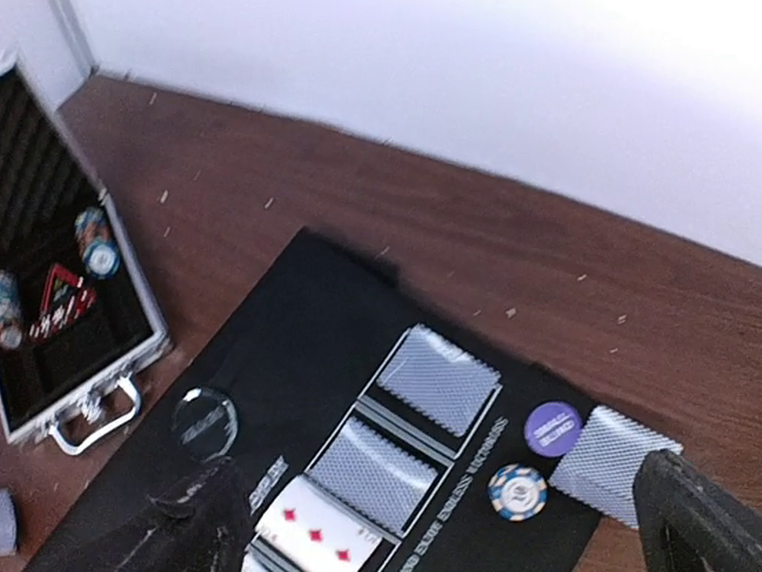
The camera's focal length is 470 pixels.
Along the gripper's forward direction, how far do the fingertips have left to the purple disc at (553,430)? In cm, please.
Around 20.2 cm forward.
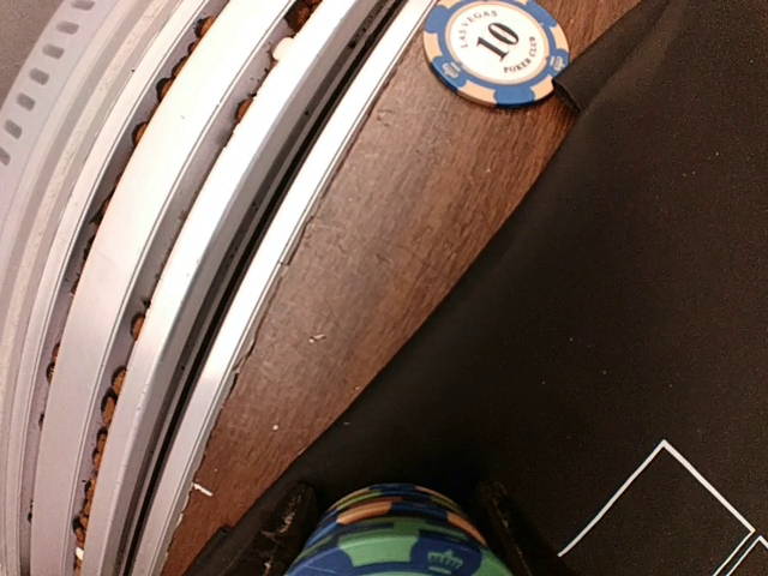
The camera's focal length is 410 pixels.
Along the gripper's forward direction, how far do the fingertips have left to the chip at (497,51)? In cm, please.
Around 4.5 cm forward.
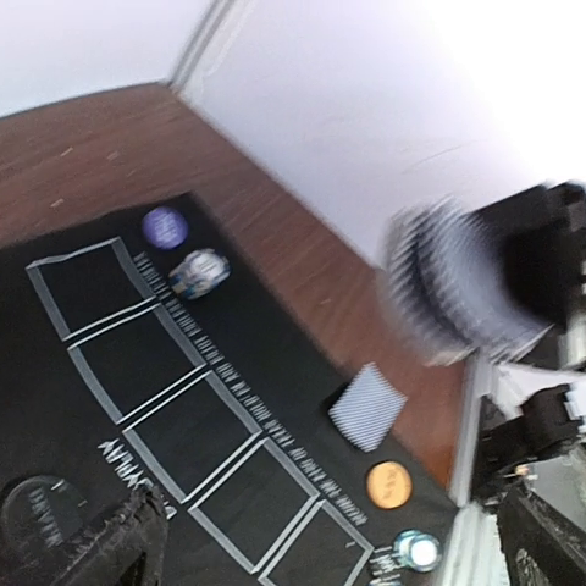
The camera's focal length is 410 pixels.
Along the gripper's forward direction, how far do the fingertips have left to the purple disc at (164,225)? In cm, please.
Around 33.3 cm forward.
